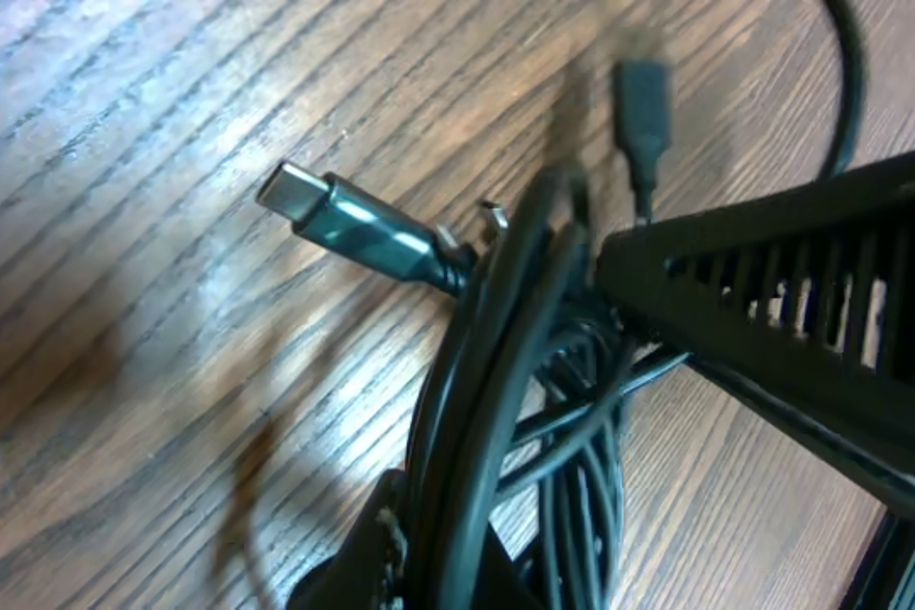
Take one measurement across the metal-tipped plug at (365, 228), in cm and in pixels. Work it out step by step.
Actual size ≈ 1.5 cm
Edge pixels: (351, 258), (380, 200)
Apparent size = √((380 - 351)² + (258 - 200)²) = 65 px
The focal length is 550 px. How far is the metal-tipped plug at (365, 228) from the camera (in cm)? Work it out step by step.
Distance from the camera = focal length × actual size / apparent size = 550 × 1.5 / 65 = 12.7 cm
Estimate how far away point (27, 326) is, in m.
0.10
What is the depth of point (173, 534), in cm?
12.0
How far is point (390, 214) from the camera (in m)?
0.14
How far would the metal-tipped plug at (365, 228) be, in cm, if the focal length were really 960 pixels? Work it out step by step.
Distance from the camera = focal length × actual size / apparent size = 960 × 1.5 / 65 = 22.2 cm
